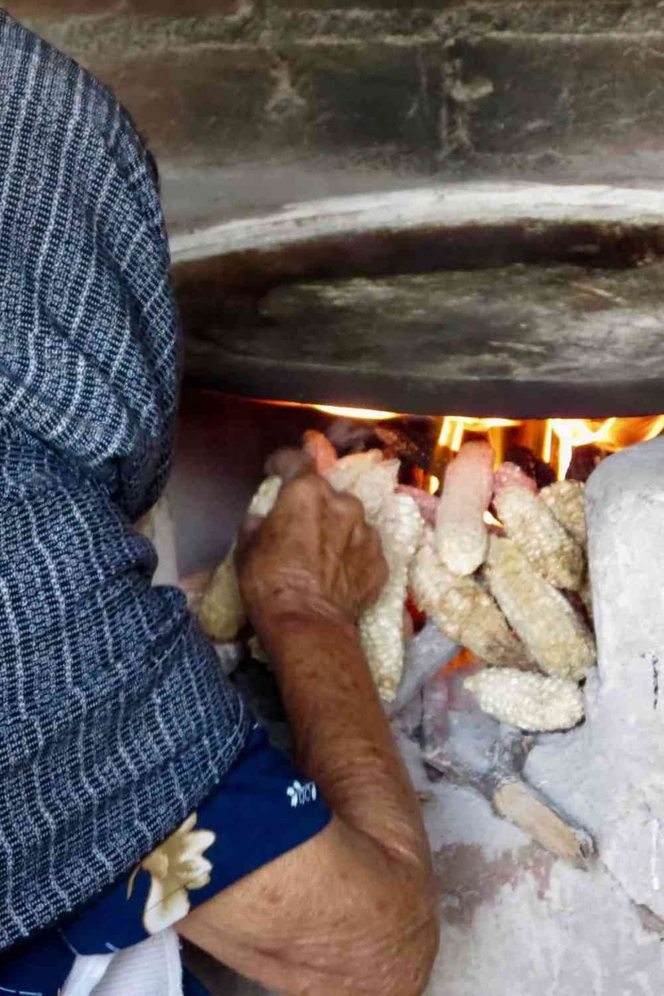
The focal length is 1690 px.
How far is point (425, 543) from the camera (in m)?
1.280
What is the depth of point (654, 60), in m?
1.457
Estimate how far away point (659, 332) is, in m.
1.207
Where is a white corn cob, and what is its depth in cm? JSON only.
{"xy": [393, 593], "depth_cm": 126.7}
